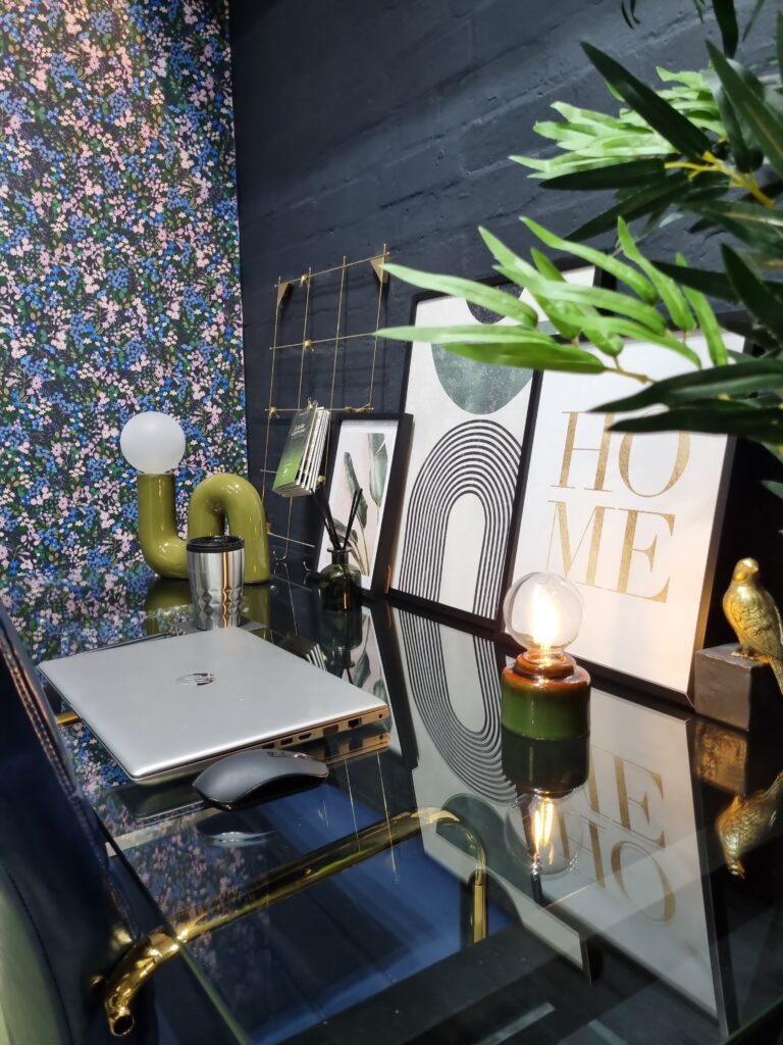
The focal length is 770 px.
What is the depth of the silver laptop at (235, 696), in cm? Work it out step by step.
Opposite edges: (40, 665), (387, 715)
Real span ≈ 38.5 cm
Span in the image = √((387 - 40)² + (715 - 665)²) = 351 px
Depth = focal length · real span / span in the image = 770 · 38.5 / 351 = 84.5 cm
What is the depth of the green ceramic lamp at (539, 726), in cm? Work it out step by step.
Opposite edges: (545, 573), (539, 880)
Real span ≈ 31.0 cm
Span in the image = √((545 - 539)² + (880 - 573)²) = 307 px
Depth = focal length · real span / span in the image = 770 · 31.0 / 307 = 77.8 cm
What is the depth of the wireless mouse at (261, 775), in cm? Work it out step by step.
Opposite edges: (196, 792), (314, 757)
Real span ≈ 10.7 cm
Span in the image = √((314 - 196)² + (792 - 757)²) = 123 px
Depth = focal length · real span / span in the image = 770 · 10.7 / 123 = 67.0 cm
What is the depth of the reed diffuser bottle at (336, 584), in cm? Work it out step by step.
Opposite edges: (340, 549), (340, 611)
Real span ≈ 10.7 cm
Span in the image = 611 - 549 = 62 px
Depth = focal length · real span / span in the image = 770 · 10.7 / 62 = 132.9 cm
